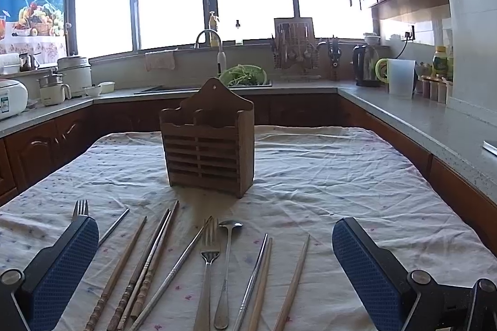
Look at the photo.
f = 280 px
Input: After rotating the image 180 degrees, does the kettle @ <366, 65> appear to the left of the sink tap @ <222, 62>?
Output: Yes.
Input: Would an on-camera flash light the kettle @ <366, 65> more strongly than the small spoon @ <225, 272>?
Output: No.
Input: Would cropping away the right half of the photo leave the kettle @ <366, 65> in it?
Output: No.
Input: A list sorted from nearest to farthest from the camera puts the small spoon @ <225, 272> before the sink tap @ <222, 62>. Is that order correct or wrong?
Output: Correct.
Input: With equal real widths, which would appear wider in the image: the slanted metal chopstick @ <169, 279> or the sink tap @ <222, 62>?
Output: The slanted metal chopstick.
